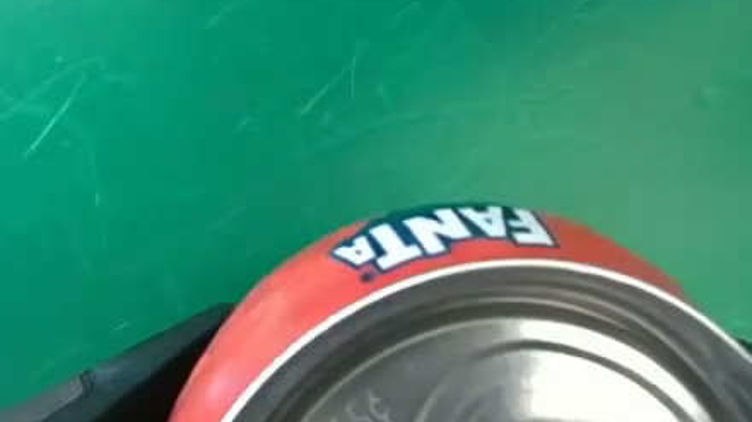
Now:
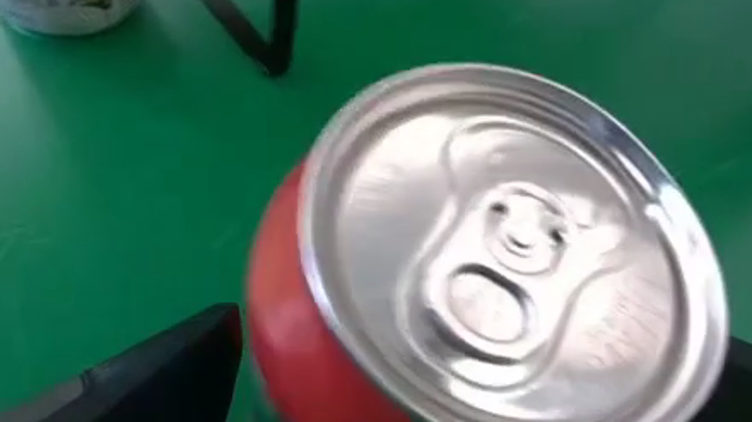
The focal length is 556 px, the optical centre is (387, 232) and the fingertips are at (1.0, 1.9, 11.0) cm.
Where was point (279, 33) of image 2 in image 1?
out of view
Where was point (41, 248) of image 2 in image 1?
[116, 89]
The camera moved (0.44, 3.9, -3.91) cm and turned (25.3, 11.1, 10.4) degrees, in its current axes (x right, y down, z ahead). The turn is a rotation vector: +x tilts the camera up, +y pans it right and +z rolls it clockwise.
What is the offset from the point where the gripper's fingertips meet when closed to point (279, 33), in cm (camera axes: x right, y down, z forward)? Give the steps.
In image 1: out of view, so can't triangulate
Depth ~ 22.0 cm
Right of the camera = (x - centre x) * depth / focal length = (279 - 387) * 22.0 / 556 = -4.3 cm
Down from the camera = (y - centre y) * depth / focal length = (33 - 232) * 22.0 / 556 = -7.9 cm
From the fingertips = (right, down, depth) - fingertips = (-4.3, -7.9, 22.0) - (1.0, 1.9, 11.0) = (-5.3, -9.8, 11.0) cm
Between the fingers? no
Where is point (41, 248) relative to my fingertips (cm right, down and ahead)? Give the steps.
In image 1: (116, 89)
Lens distortion: small
With the camera's turn undone = (116, 89) rotated by (-25.3, -11.1, -10.4) degrees = (-37, 406)
Parallax in y = 406 - 248 = 158 px
Pixels from centre = 406 - 232 = 174 px
Depth = (focal length * move down - pixels from centre * move ahead) / parallax = (556 * 3.9 - 174 * (-3.91)) / 158 = (2168.4 - (-680.34)) / 158 = 2848.74 / 158 = 18.0 cm
Right of the camera = (x - centre x) * depth / focal length = (41 - 387) * 18.0 / 556 = -11.2 cm
Down from the camera = (y - centre y) * depth / focal length = (248 - 232) * 18.0 / 556 = 0.5 cm
From the fingertips = (right, down, depth) - fingertips = (-11.2, 0.5, 18.0) - (1.0, 1.9, 11.0) = (-12.2, -1.4, 7.0) cm
Between the fingers? no
